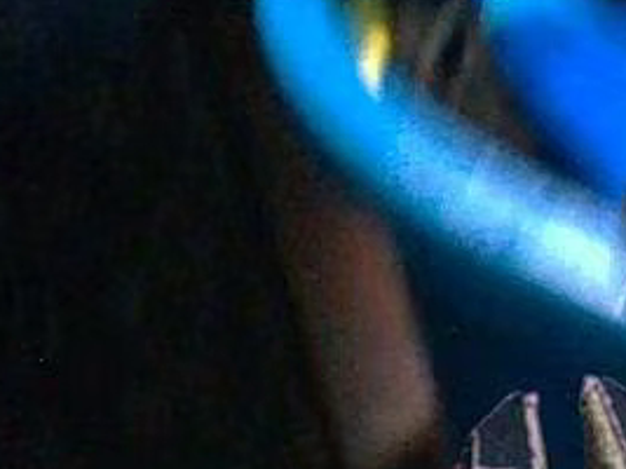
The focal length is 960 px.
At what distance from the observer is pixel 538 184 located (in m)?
0.15

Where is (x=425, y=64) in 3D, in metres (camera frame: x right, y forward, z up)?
(0.021, 0.178, 0.031)

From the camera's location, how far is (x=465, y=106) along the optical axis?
0.17 metres

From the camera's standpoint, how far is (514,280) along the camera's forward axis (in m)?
0.12

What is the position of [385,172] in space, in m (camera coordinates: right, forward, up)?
(0.011, 0.148, 0.009)

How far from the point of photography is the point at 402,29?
0.619ft

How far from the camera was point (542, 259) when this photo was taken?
0.12m

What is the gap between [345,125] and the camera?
0.520 feet

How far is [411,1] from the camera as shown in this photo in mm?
192

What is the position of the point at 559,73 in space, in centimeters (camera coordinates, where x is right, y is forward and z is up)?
(3.8, 14.9, 2.5)

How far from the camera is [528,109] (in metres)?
0.15

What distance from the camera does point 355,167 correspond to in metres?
0.15
